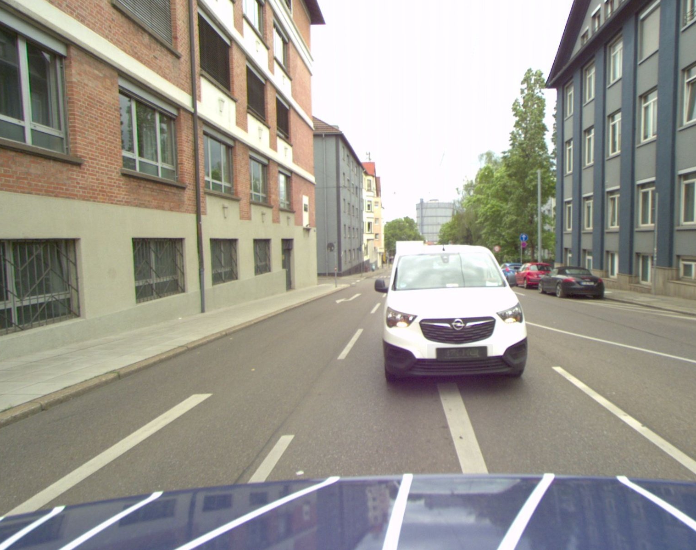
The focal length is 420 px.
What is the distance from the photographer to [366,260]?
202 ft

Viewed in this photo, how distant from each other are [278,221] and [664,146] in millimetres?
17392

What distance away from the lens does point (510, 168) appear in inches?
1730

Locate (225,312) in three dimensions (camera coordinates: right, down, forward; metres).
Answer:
(-3.93, 1.24, 14.77)

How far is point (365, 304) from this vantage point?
16721 millimetres

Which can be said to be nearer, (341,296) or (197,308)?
(197,308)

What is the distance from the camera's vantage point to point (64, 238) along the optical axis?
28.6 ft

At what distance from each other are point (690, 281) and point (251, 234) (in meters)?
17.4

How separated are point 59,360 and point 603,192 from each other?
904 inches

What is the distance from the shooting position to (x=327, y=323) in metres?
12.2

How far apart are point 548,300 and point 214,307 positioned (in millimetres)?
12615

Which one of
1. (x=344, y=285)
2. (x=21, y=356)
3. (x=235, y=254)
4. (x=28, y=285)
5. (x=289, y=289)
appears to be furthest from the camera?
(x=344, y=285)

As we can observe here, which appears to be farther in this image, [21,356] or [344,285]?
[344,285]

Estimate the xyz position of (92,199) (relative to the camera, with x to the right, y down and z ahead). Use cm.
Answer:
(-513, -157, 946)

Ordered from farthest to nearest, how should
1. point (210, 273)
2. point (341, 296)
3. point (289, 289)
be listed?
point (289, 289)
point (341, 296)
point (210, 273)

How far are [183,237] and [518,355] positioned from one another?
35.2ft

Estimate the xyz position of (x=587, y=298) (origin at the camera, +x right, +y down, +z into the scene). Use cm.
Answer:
(1080, 105, 1738)

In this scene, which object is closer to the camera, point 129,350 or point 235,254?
point 129,350

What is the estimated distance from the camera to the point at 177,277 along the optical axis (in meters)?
12.9

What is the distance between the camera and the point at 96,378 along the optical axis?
6.94 meters

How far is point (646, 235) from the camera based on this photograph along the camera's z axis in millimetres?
16682

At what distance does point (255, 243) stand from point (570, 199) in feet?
65.0

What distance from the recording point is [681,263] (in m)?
14.6
